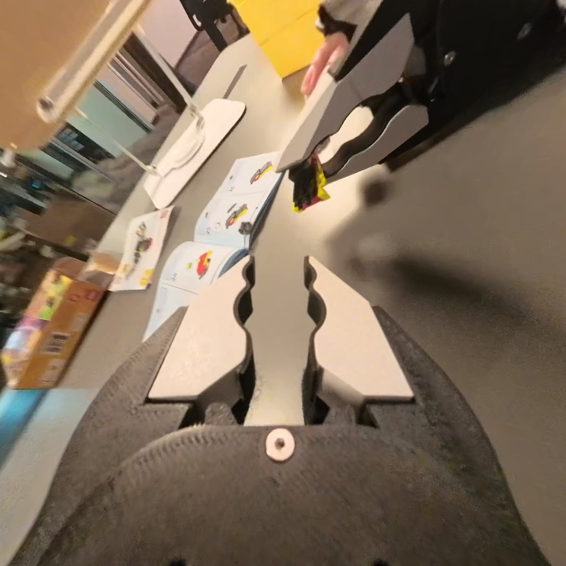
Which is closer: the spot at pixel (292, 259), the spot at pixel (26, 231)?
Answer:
the spot at pixel (292, 259)
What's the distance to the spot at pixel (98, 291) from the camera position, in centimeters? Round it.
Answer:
37 centimeters
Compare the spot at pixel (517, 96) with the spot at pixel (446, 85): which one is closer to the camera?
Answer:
the spot at pixel (446, 85)
